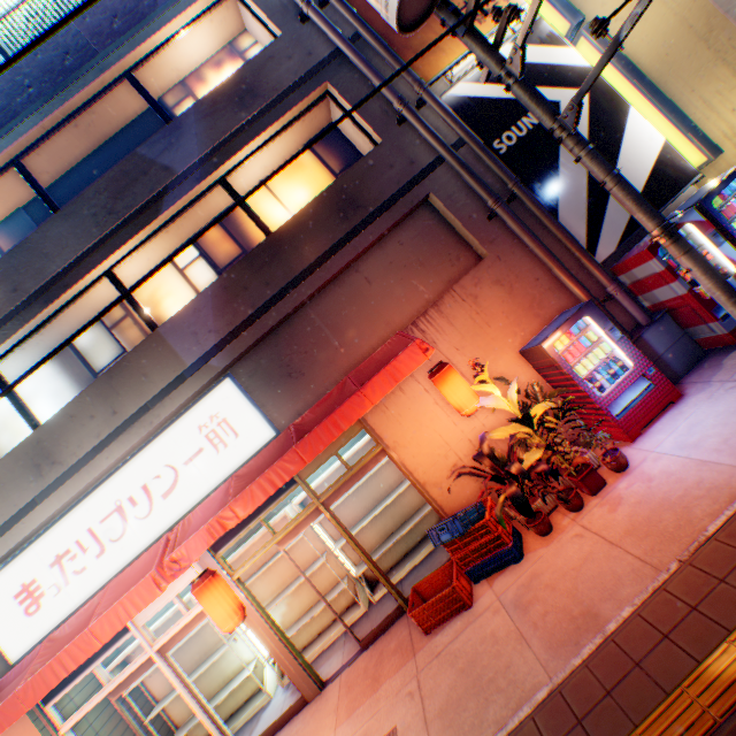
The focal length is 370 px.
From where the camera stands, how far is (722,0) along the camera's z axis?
7215mm

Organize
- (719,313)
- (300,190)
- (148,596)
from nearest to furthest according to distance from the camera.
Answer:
(148,596), (719,313), (300,190)

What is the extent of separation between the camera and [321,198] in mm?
6977

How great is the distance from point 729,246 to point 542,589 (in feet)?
20.1

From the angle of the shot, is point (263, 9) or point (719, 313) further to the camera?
point (263, 9)

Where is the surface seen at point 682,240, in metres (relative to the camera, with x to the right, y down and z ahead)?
(3.69, -1.49, 4.32)

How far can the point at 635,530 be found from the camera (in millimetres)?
4305

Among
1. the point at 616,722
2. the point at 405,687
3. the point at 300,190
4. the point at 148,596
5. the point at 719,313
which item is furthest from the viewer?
the point at 300,190

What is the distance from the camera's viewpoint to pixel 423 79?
6.98 metres

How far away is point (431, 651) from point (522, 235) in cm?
674

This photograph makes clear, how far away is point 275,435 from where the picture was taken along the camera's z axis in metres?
6.81

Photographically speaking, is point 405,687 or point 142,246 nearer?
point 405,687

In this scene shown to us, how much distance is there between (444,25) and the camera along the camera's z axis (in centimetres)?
471

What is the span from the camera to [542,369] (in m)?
6.40

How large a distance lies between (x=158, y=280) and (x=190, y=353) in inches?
93.4

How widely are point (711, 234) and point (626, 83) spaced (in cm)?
591

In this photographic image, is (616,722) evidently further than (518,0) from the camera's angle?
No

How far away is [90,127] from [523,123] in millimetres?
8820

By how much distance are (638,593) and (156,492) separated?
7.23 meters

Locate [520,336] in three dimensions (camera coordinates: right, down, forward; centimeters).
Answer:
(279, -58, 673)

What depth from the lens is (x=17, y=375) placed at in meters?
7.62

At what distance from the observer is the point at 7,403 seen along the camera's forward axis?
7691 millimetres

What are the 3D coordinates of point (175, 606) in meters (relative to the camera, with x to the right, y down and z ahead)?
(-4.06, 5.03, 7.75)
